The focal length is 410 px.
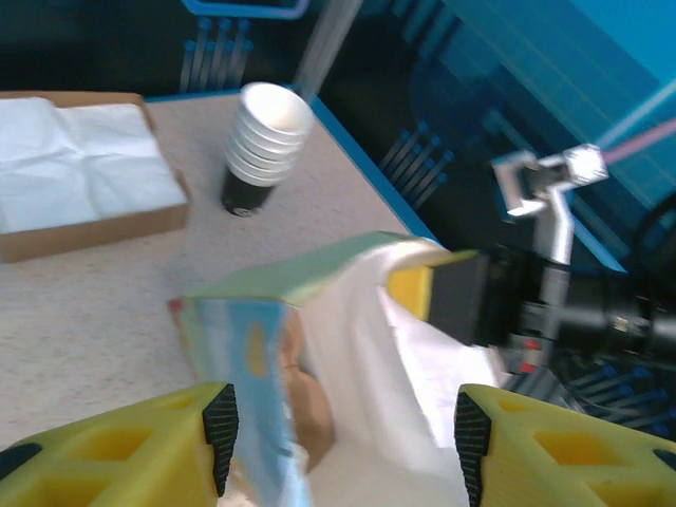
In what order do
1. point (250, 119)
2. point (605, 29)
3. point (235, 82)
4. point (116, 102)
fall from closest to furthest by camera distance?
point (250, 119) → point (605, 29) → point (116, 102) → point (235, 82)

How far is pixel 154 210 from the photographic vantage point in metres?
0.505

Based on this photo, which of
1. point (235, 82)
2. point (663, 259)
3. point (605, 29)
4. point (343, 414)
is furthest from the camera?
point (235, 82)

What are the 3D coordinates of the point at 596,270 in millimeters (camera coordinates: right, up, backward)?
(162, -11, -256)

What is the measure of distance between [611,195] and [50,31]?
0.785 meters

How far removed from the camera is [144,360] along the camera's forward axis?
0.458m

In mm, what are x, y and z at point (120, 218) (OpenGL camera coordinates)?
(-256, 41, -482)

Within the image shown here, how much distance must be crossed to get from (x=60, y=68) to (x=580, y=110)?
0.728 meters

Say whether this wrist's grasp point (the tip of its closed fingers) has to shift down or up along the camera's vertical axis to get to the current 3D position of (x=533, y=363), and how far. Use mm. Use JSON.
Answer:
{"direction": "down", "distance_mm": 29}

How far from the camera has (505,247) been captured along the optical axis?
0.264 meters

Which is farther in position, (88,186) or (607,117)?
(607,117)

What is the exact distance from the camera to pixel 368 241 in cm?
28.6

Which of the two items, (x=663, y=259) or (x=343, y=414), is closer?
(x=663, y=259)

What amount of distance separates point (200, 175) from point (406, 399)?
47.9 centimetres

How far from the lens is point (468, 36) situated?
2.126 ft

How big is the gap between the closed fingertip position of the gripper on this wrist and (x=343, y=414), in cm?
35.2

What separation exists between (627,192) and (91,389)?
0.710 meters

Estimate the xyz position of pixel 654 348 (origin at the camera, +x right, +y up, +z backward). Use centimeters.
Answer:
(18.1, -5.4, -23.2)

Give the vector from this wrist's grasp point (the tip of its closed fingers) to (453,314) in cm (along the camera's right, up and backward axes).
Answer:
(7.2, -0.4, -16.6)

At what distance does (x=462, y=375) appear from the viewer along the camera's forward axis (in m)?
0.280

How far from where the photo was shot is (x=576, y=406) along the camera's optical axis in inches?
27.98

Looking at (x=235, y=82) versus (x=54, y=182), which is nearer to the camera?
(x=54, y=182)

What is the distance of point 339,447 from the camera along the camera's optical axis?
0.435 meters

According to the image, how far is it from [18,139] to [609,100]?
2.471 ft

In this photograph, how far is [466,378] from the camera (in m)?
0.279

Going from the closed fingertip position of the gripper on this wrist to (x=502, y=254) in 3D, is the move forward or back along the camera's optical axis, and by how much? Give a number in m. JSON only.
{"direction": "forward", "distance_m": 0.160}
